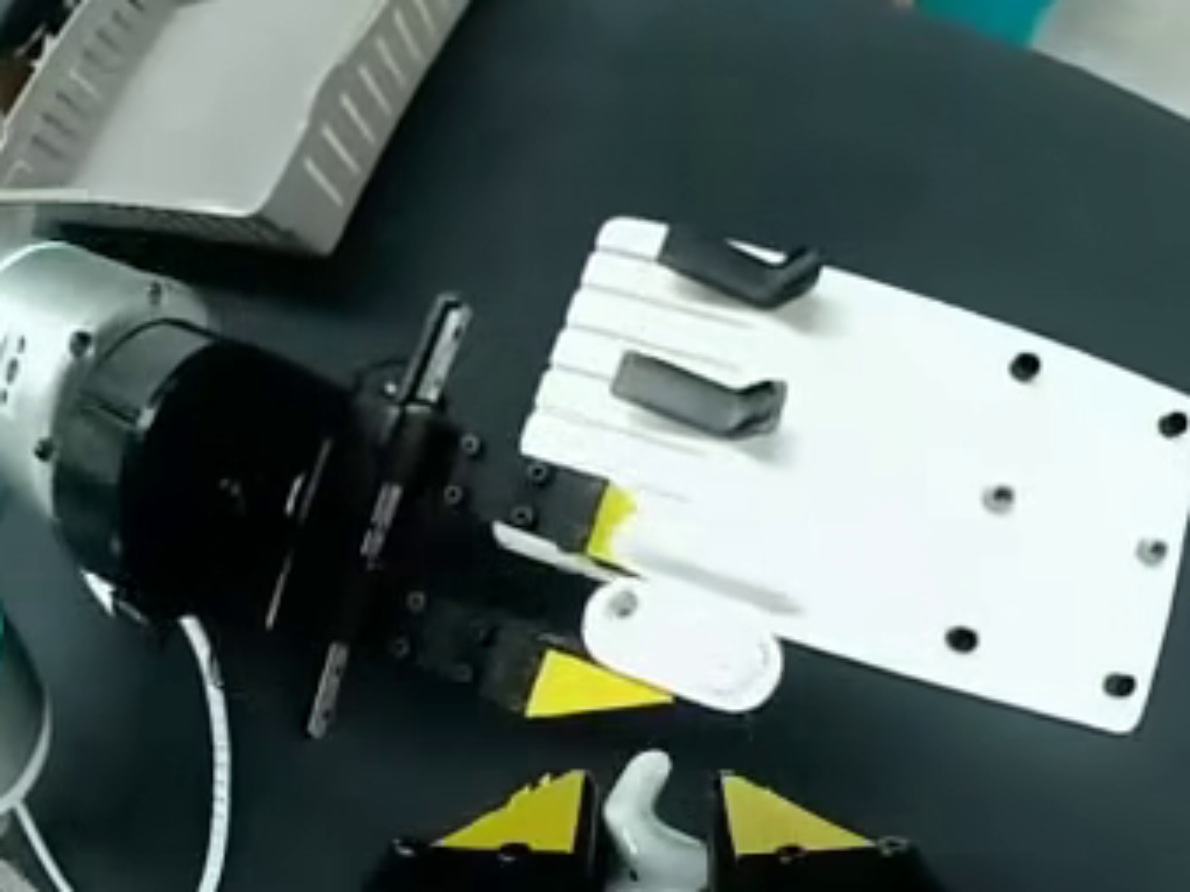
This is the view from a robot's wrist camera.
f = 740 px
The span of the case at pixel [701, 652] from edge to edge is 2.6 cm.
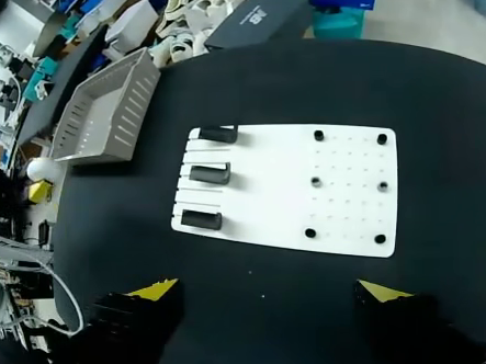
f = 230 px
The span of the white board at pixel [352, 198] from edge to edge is 15.8 cm.
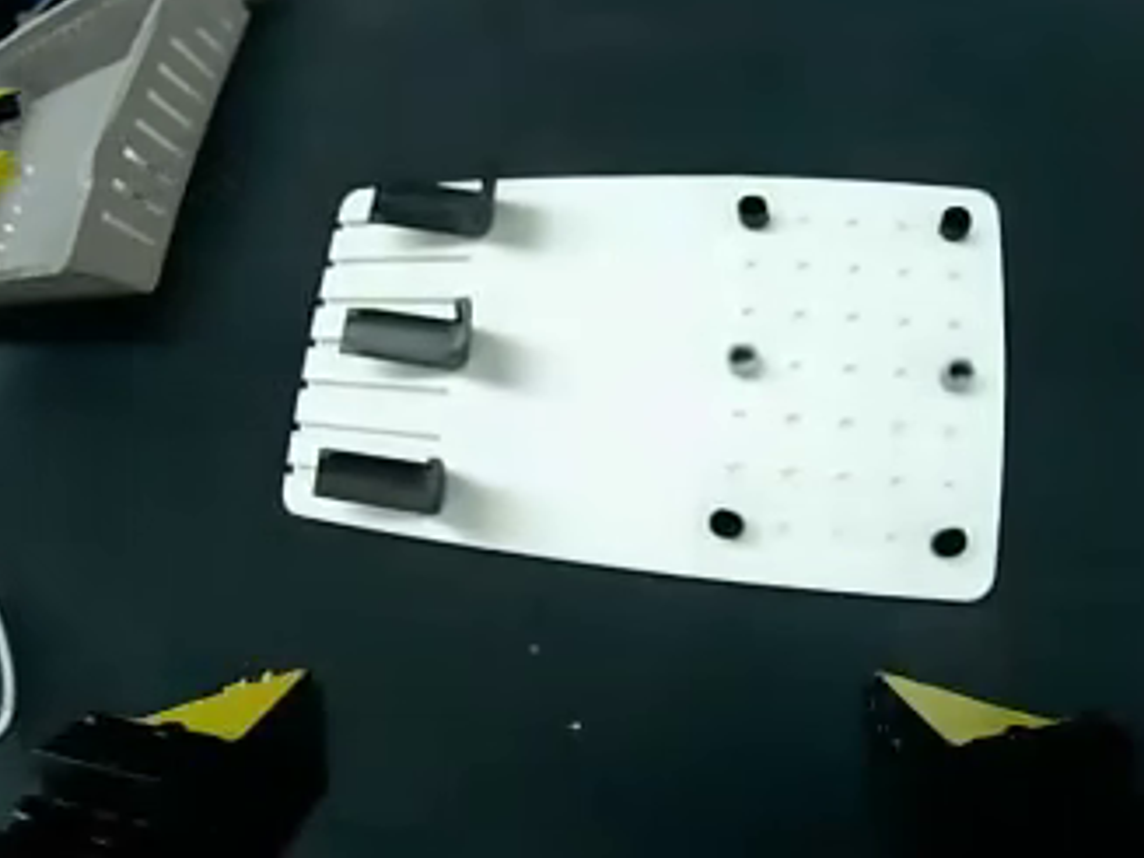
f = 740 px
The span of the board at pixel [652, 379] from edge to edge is 16.0 cm.
